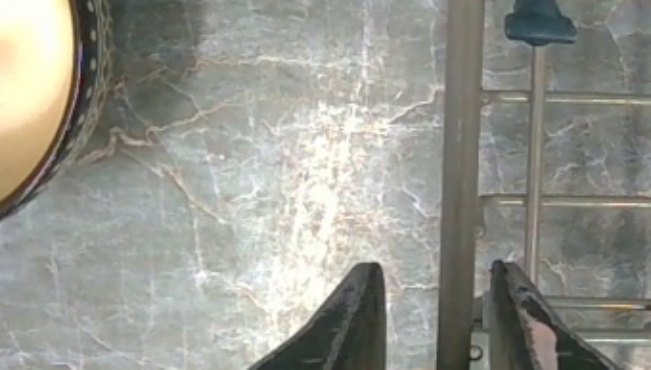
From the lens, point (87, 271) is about 29.3 cm away.
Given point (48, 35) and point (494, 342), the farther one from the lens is point (48, 35).
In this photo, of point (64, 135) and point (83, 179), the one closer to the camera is point (64, 135).
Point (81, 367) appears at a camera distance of 29.8 cm.
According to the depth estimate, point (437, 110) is 26.2 cm from the camera.
